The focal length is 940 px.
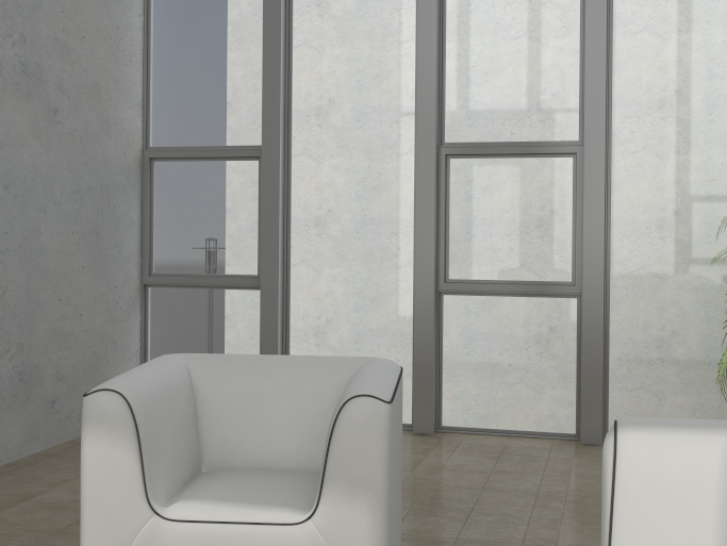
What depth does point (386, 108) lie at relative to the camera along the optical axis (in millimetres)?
5377

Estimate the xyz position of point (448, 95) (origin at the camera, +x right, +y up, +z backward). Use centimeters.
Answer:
(48, 100, -528)

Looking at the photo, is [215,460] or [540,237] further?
[540,237]

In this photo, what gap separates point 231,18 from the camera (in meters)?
5.60

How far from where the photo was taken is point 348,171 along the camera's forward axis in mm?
5448

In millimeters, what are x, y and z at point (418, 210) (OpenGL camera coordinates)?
(308, 350, -5233)

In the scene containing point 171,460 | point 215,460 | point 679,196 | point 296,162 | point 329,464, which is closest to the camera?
point 329,464

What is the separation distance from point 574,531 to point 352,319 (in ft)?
7.23

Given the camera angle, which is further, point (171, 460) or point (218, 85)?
point (218, 85)

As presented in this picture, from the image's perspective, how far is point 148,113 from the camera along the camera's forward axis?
5760 millimetres

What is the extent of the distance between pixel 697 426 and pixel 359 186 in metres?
3.59

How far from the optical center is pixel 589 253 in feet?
16.4

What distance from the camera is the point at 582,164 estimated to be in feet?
16.6

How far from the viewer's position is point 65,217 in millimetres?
4963

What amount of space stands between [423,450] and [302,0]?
266 centimetres

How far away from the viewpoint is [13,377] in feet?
15.0

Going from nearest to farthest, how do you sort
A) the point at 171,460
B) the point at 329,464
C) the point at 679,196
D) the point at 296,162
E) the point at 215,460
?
the point at 329,464 → the point at 171,460 → the point at 215,460 → the point at 679,196 → the point at 296,162

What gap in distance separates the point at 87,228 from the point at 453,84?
218 cm

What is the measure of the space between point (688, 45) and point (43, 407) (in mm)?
3838

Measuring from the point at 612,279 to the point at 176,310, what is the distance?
2.58m

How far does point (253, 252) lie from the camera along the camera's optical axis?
5.62 meters

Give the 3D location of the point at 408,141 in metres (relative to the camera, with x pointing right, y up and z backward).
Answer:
(0.25, 0.75, -5.35)

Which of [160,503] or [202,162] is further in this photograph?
[202,162]
